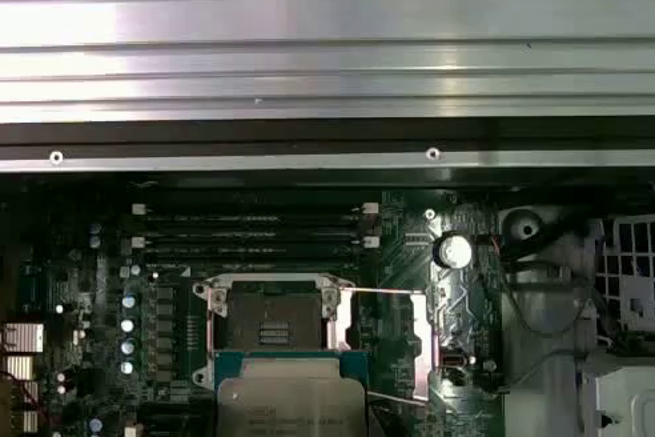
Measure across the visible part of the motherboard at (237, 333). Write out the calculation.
Physical span ≈ 30.4 cm
Endpoints: (2, 342), (500, 325)
Apparent span = √((500 - 2)² + (342 - 325)²) = 498 px
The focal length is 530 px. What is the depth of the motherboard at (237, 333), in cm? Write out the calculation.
Depth = focal length × physical span / apparent span = 530 × 30.4 / 498 = 32.4 cm
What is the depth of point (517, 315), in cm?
33.5
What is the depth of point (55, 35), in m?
0.377
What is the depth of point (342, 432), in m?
0.147
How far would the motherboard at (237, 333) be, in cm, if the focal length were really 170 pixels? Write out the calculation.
Depth = focal length × physical span / apparent span = 170 × 30.4 / 498 = 10.4 cm
